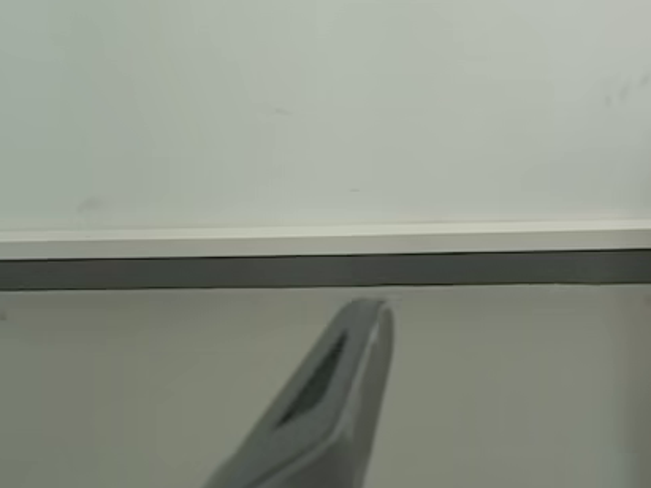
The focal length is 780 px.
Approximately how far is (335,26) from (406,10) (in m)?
0.058

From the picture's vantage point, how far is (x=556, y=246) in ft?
2.211

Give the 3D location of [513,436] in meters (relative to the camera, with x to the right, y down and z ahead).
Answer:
(0.141, 0.150, 0.586)

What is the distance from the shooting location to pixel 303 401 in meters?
0.094

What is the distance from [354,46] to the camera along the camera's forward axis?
0.624 metres

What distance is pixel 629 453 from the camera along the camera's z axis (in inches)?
21.51

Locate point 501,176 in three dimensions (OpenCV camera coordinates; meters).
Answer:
(0.147, -0.060, 0.661)

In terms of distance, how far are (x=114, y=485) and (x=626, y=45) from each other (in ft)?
1.683

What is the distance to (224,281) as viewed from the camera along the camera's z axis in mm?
805

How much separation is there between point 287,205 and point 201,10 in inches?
7.12

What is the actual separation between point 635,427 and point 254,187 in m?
0.391

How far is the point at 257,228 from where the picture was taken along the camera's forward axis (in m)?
0.757

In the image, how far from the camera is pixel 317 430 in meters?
0.087

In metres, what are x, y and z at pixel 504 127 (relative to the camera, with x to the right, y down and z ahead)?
(0.143, -0.098, 0.632)

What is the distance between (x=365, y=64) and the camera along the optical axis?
63.2 centimetres

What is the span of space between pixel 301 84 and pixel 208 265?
0.737ft

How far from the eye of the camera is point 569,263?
69.2 cm
